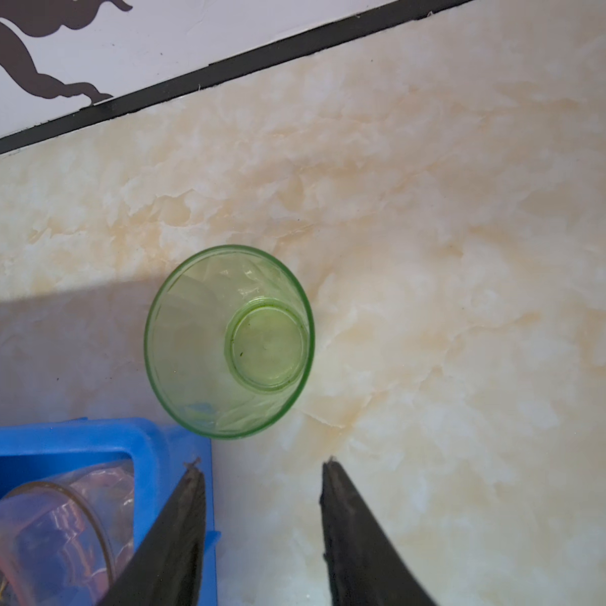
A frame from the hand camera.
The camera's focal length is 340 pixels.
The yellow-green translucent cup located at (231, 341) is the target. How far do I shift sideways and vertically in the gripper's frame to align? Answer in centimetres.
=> 1.9 centimetres left; 5.6 centimetres down
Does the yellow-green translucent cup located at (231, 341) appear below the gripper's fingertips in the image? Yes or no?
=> no
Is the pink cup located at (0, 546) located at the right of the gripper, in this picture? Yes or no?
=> no
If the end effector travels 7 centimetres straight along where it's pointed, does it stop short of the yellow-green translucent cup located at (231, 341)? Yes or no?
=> yes
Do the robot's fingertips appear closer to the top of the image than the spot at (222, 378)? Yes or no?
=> no
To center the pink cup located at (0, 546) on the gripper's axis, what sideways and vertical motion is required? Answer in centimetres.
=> 8.8 centimetres left; 4.0 centimetres down
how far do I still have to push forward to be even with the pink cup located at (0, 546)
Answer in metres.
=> approx. 0.006 metres
